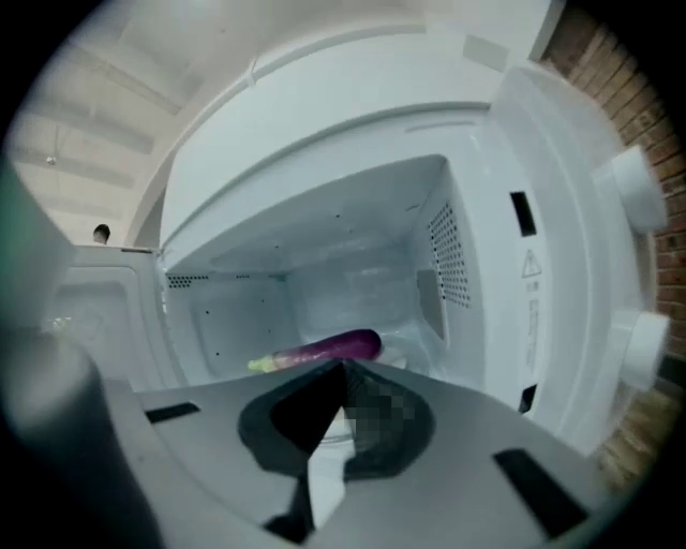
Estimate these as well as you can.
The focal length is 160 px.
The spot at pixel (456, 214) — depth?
7.7 cm
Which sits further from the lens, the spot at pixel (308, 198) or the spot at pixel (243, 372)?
the spot at pixel (243, 372)
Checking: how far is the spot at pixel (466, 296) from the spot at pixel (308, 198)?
11.1 cm
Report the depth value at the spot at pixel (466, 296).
8.4 cm
